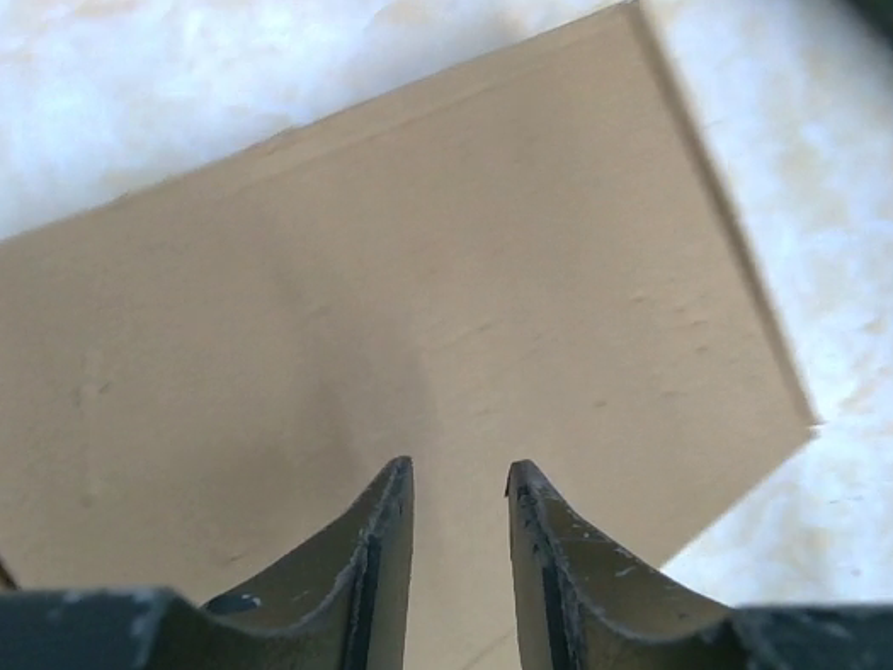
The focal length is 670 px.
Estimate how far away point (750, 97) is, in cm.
33.9
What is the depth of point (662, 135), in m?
0.24
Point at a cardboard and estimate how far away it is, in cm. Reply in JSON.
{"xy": [473, 272], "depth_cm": 20.4}
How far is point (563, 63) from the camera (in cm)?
22.1
